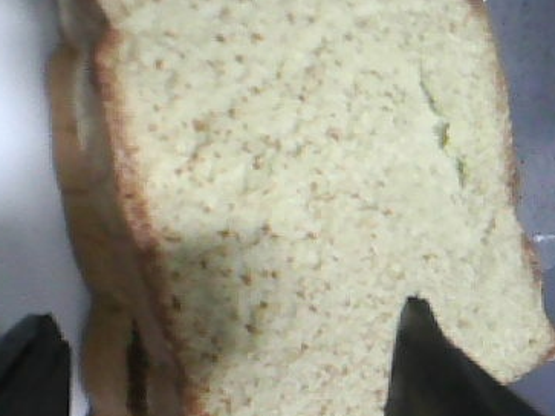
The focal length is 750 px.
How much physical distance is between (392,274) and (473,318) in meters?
0.030

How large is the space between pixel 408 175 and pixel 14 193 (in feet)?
0.303

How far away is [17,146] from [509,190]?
12.6 centimetres

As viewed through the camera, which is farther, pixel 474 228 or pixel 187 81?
pixel 474 228

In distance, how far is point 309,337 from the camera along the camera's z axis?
0.168 meters

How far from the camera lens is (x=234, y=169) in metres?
0.157

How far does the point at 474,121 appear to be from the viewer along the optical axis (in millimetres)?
195

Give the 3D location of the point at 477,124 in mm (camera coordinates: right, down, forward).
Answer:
(52, -22, 196)

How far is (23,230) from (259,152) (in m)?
0.057

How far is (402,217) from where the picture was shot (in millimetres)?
182

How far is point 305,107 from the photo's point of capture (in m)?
0.166

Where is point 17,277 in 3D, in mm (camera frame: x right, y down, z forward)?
(-58, 15, 165)

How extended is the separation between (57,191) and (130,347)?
0.041 metres

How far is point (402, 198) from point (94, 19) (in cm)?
8.3

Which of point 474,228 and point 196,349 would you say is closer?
point 196,349

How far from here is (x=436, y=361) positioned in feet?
0.337

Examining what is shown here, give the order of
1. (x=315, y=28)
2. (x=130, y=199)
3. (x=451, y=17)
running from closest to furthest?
(x=130, y=199) → (x=315, y=28) → (x=451, y=17)

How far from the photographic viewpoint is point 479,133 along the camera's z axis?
0.196 meters

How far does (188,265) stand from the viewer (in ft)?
0.496

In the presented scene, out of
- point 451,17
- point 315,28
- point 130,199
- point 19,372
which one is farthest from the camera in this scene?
point 451,17

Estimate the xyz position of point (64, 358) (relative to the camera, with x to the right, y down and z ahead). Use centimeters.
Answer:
(-3.2, 2.3, 11.3)

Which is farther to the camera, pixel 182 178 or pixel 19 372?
pixel 182 178

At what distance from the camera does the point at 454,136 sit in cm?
19.1
